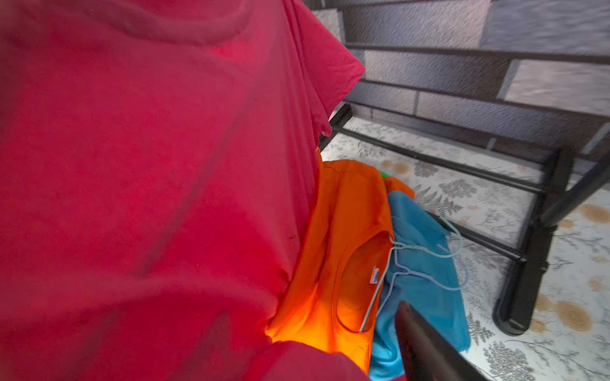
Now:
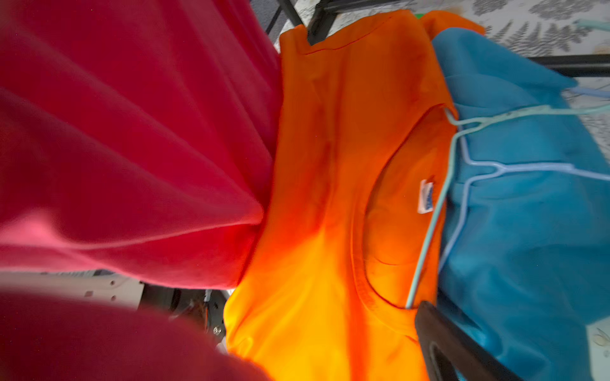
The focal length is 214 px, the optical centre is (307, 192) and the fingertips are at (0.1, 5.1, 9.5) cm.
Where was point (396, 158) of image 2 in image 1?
[360, 249]
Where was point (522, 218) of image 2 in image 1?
[413, 296]
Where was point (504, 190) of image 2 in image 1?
[409, 281]
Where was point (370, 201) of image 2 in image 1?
[345, 270]
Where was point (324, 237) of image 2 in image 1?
[318, 287]
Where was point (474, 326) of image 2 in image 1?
[386, 348]
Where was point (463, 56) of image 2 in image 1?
[402, 209]
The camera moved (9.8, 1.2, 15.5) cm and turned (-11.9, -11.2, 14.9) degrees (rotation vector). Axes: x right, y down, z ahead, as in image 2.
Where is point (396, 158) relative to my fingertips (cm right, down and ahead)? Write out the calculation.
In image 1: (360, 249)
Lens distortion: small, but non-square pixels can throw off triangulation
Depth ≈ 21.5 cm
Right of the camera ≈ 8.9 cm
Down from the camera ≈ -3.1 cm
Offset = (right, down, depth) - fingertips = (8.9, -3.1, 21.5) - (0.1, 5.1, 9.5) = (8.8, -8.2, 12.0) cm
Would the fingertips close on that exact spot? no
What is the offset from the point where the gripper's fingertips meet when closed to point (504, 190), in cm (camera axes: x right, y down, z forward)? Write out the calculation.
In image 1: (409, 281)
Lens distortion: small, but non-square pixels can throw off triangulation
Depth ≈ 15.0 cm
Right of the camera = (x - centre x) · depth / focal length = (504 - 307) · 15.0 / 214 = 13.8 cm
Down from the camera = (y - centre y) · depth / focal length = (190 - 192) · 15.0 / 214 = -0.1 cm
Offset = (right, down, depth) - fingertips = (13.8, -0.1, 15.0) - (0.1, 5.1, 9.5) = (13.7, -5.2, 5.5) cm
Would the fingertips close on that exact spot? no
